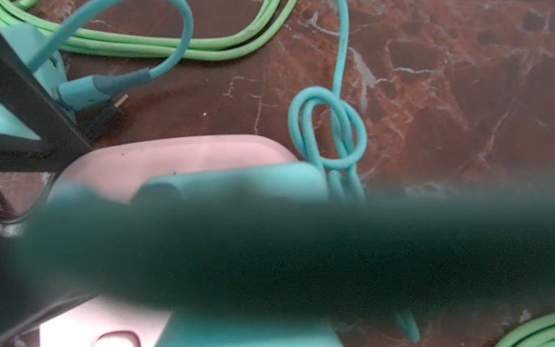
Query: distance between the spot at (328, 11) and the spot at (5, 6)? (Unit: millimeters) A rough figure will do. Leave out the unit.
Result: 150
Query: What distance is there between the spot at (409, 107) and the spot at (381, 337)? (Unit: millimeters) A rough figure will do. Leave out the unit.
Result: 99
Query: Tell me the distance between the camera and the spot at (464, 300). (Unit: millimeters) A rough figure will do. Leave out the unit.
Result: 144
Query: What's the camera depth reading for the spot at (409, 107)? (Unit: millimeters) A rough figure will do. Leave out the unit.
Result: 155
